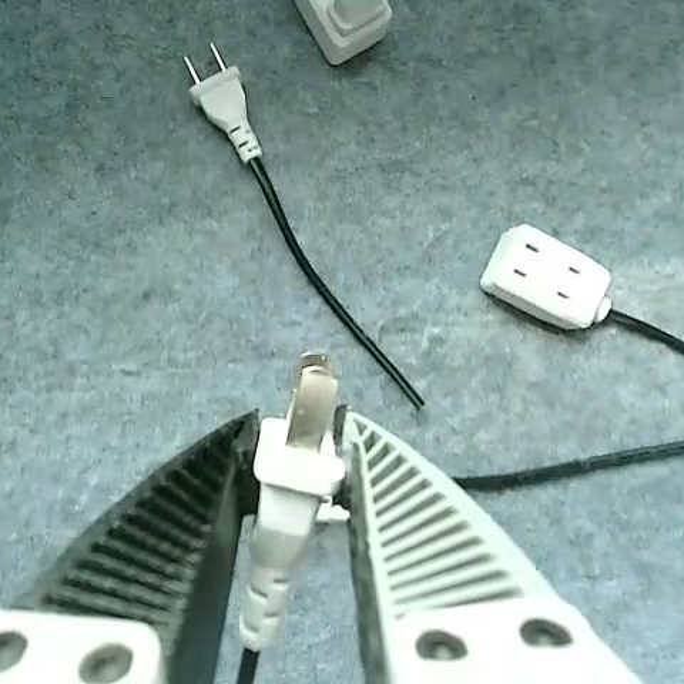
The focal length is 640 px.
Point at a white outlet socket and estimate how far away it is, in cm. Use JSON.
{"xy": [545, 277], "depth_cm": 26.7}
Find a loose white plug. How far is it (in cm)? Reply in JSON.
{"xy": [220, 99], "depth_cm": 27.0}
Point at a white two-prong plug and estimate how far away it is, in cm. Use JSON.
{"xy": [284, 500], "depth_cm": 11.5}
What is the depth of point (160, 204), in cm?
28.1
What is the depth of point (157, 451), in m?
0.283
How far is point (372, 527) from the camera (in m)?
0.096
